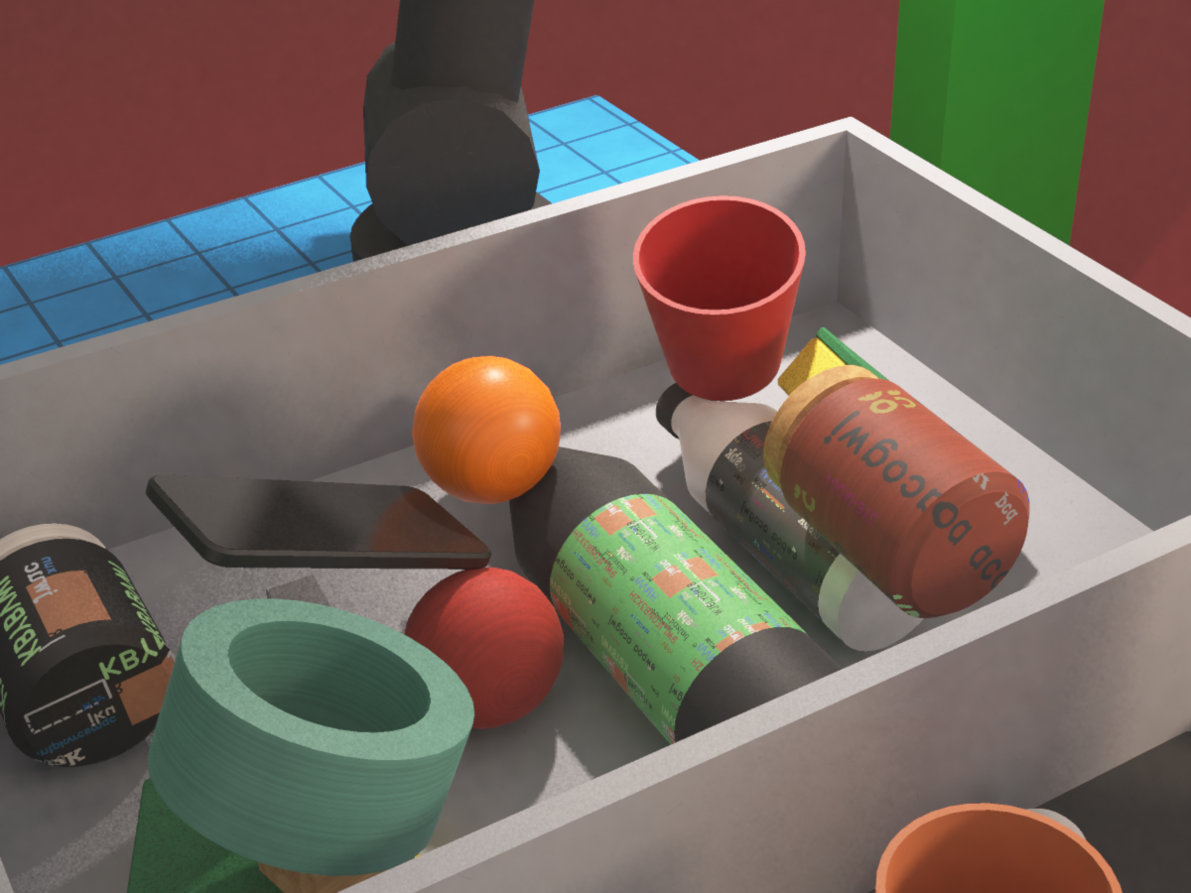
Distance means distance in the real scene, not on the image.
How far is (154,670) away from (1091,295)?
49.3cm

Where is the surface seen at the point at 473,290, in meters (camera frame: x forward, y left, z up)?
(0.949, 0.066, 0.085)

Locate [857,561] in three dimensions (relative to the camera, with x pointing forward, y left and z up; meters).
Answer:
(0.748, -0.112, -0.049)

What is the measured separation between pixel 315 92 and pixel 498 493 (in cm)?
230.1

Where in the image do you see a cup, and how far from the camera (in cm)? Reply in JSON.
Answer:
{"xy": [716, 275], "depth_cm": 93.9}

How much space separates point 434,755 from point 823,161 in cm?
54.0

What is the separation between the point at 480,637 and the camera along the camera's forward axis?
2.471 feet

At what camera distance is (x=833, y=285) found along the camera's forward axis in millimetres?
1087

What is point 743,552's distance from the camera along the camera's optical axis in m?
0.896

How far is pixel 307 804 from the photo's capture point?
59.1 cm

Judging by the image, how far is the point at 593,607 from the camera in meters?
0.784

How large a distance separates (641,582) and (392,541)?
4.35 inches

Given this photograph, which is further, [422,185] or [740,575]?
[422,185]

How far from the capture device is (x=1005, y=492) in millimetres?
723

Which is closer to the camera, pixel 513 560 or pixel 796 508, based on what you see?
pixel 796 508

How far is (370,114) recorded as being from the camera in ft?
3.513

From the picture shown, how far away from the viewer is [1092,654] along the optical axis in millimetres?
711

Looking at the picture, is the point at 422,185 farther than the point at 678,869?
Yes
